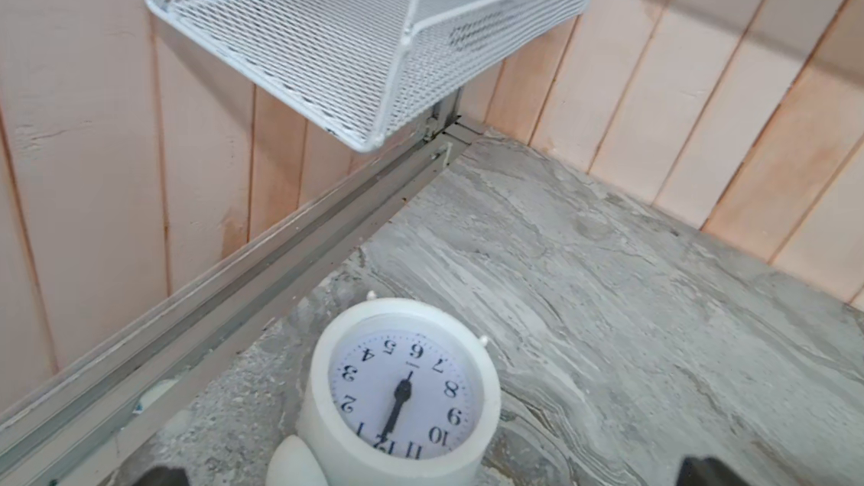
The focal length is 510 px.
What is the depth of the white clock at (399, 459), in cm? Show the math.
Physical span ≈ 7.2 cm
Edge pixels: (298, 433), (471, 478)
Apparent span = √((471 - 298)² + (478 - 433)²) = 179 px
Depth = focal length · physical span / apparent span = 510 · 7.2 / 179 = 20.5 cm
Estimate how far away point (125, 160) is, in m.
0.259
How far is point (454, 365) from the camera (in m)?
0.249
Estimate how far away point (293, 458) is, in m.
0.206
